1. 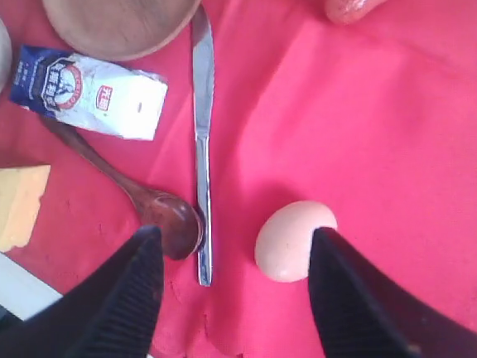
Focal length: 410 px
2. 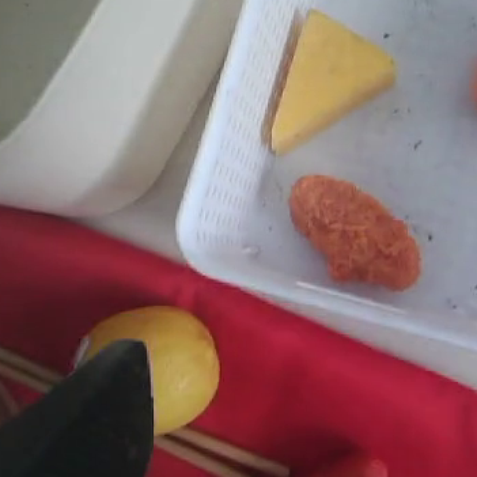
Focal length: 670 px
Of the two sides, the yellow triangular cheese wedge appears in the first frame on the left.
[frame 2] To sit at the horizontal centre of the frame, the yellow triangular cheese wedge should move left.
